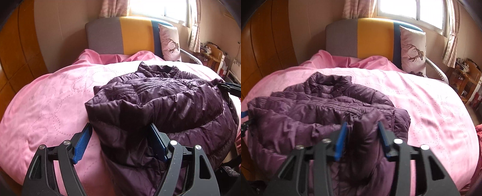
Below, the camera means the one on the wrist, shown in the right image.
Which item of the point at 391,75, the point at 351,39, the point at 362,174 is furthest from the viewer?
the point at 351,39

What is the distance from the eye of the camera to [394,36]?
0.761 m

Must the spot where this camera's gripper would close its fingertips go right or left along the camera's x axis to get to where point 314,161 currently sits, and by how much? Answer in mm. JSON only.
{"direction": "left", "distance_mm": 34}

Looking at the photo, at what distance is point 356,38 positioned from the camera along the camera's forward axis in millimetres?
824

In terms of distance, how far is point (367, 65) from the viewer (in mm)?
845

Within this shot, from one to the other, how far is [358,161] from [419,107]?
0.275m

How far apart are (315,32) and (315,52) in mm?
340

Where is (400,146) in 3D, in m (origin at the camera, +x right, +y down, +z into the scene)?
(0.033, 0.038, 0.066)

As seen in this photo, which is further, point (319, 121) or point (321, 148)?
point (319, 121)

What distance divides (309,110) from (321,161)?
0.161 meters

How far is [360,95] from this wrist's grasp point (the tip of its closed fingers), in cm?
15.2

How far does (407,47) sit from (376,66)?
391mm

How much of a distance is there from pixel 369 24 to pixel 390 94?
0.884m

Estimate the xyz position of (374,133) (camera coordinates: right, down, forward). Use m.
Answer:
(0.015, 0.038, 0.102)

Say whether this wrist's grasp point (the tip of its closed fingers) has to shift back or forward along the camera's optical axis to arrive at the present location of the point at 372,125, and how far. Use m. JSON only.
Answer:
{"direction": "back", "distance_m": 0.021}

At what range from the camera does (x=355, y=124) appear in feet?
0.345

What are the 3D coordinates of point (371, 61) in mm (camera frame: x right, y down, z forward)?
(103, -387, 851)

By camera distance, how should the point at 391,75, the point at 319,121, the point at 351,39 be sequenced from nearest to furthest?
the point at 319,121, the point at 391,75, the point at 351,39

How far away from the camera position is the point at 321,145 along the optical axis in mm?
67

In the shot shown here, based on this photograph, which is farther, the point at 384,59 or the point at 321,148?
the point at 384,59

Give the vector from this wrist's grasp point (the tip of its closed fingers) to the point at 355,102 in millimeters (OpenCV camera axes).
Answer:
(-17, -32, 121)

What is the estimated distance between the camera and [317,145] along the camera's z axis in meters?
0.066

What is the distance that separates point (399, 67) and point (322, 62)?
81.8 centimetres

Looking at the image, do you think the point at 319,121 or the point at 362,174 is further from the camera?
the point at 319,121

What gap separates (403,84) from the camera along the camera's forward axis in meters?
0.355

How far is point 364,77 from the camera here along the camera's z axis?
1.302ft

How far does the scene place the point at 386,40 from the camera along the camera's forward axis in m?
0.802
